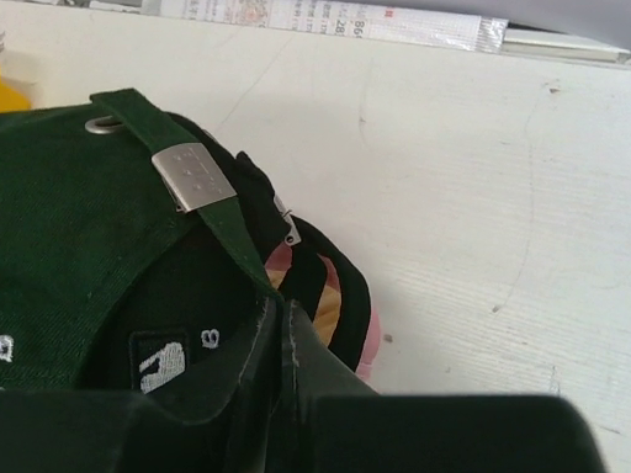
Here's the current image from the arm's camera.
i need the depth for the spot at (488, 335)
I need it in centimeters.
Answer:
Approximately 31.9 centimeters
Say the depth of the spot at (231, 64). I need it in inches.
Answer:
Approximately 16.0 inches
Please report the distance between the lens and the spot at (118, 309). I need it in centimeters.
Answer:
Approximately 14.4 centimeters
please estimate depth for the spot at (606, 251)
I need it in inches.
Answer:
Approximately 12.4 inches
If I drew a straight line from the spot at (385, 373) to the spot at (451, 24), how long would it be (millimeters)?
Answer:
Approximately 268 millimeters
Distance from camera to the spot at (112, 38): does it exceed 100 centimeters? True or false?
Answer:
False
